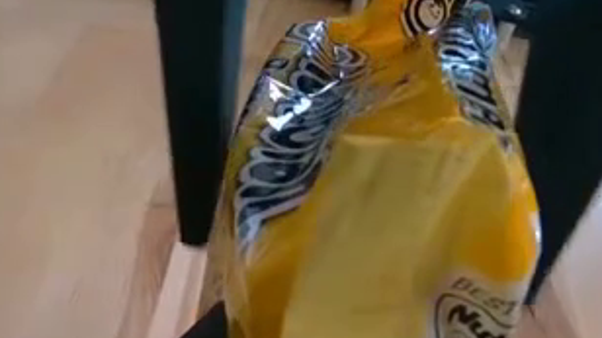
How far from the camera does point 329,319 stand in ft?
0.215

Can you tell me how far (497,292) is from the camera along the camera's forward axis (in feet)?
0.220

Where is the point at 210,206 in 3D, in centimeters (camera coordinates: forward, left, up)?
(10.2, 1.5, -0.6)

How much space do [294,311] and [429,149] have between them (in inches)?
0.85

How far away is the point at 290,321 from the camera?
0.066m

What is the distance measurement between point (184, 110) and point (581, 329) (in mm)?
234

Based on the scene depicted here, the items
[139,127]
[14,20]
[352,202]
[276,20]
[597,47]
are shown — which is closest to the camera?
[352,202]

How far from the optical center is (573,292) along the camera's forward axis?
291 millimetres

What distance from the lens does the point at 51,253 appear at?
0.801ft

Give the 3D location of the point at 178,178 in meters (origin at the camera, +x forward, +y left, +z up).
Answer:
(0.102, 0.020, -0.002)

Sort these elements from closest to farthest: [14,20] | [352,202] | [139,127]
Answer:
[352,202]
[139,127]
[14,20]

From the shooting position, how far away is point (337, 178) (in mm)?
66

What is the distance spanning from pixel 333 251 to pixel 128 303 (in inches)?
7.33

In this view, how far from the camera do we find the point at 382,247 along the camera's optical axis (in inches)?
2.58

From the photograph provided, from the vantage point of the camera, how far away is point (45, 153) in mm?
290

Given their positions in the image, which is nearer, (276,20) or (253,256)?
(253,256)

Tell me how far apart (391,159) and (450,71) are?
18 mm

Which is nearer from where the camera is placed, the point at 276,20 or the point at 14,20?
the point at 14,20

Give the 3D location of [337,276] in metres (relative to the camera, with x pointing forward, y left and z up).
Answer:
(0.066, -0.004, -0.011)

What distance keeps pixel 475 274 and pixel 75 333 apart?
188 mm

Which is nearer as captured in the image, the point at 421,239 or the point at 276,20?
the point at 421,239

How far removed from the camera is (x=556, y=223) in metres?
0.099
